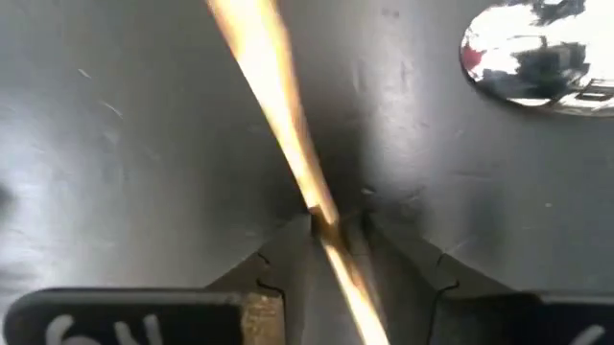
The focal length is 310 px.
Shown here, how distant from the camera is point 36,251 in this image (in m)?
0.121

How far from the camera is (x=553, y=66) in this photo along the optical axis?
0.090m

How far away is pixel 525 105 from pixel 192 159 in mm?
114

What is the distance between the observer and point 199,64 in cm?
10.6

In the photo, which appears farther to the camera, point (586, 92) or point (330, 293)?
point (330, 293)

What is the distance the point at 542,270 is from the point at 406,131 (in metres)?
0.069

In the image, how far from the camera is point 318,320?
0.117 metres

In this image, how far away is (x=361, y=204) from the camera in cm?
10.9

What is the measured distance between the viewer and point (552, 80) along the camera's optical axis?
0.298 feet

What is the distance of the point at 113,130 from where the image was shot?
0.366 ft

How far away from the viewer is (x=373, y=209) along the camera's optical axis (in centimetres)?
10.9

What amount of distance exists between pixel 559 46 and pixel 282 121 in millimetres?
85

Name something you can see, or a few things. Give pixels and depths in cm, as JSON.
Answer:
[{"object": "shiny spoon bowl", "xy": [532, 57], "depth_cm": 9.1}, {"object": "slim gold utensil", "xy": [269, 86], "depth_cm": 10.4}]

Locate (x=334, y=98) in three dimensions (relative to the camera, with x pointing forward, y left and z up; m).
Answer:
(0.105, -0.008, 0.025)

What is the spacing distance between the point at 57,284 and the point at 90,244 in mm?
23

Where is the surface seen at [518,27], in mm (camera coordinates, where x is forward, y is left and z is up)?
(92, -62, 44)

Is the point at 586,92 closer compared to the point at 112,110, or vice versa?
the point at 586,92
